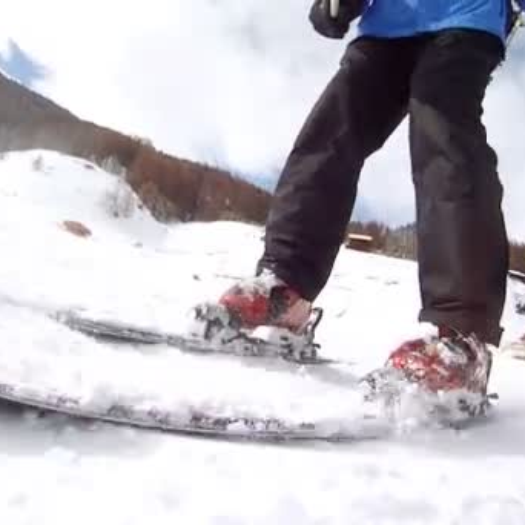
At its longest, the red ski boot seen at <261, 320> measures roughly twenty-nine centimetres.
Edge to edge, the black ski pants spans fifty-one centimetres.
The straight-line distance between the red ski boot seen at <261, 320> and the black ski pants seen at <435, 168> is fifty-four centimetres.
